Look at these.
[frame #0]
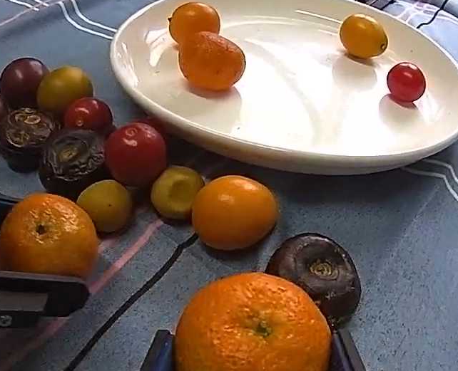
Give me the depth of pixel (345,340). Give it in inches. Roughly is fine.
Its depth is about 4 inches.
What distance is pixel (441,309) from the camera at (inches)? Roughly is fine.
Somewhere near 7 inches.
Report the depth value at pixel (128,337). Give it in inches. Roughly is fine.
Close to 7 inches.
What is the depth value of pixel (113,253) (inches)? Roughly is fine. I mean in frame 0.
It's 8 inches away.
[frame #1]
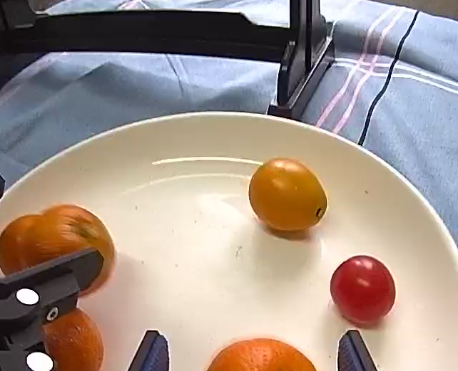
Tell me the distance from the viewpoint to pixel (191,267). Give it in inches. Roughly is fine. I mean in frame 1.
9 inches.
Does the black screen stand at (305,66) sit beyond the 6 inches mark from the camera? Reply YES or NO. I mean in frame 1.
YES
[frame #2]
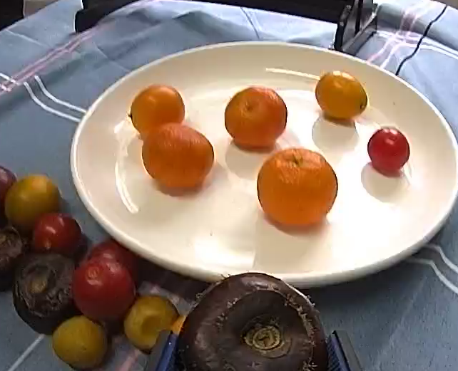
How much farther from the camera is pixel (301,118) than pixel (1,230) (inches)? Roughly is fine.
Depth difference is 4 inches.
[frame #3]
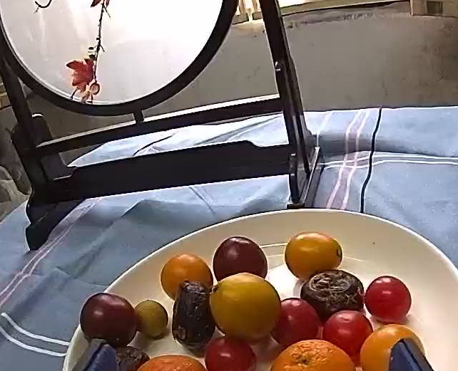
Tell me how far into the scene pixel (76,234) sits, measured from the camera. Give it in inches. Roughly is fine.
Its depth is about 20 inches.
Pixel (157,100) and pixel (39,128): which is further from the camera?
Pixel (39,128) is further.
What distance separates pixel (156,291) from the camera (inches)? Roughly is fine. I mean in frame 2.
It's 9 inches away.
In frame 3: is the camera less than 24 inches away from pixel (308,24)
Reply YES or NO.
NO
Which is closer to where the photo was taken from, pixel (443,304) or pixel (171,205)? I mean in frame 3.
I'd say pixel (443,304).
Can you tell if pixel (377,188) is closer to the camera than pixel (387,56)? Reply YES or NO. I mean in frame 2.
YES
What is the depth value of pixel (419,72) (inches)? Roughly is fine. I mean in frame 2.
Maybe 16 inches.
